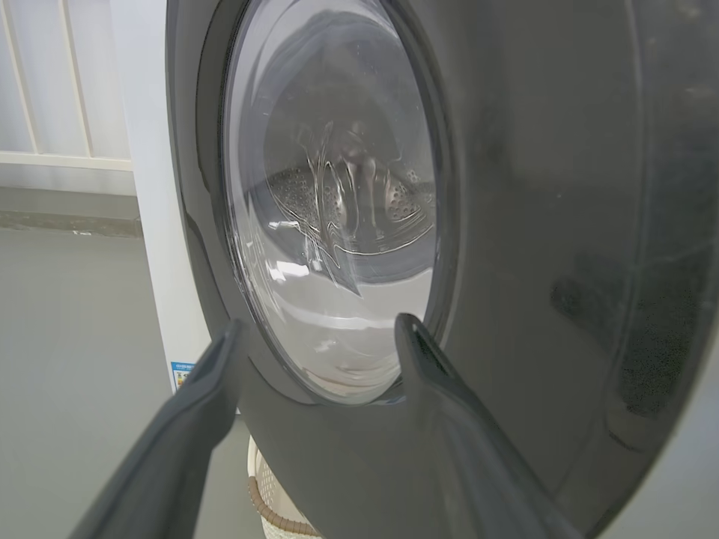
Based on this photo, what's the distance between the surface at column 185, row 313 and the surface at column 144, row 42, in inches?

Around 13.4 inches.

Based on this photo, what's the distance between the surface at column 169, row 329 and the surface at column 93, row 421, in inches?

Around 9.7 inches.

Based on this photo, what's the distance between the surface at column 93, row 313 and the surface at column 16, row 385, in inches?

Around 9.2 inches.

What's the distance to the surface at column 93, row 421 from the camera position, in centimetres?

Around 58.6 centimetres.

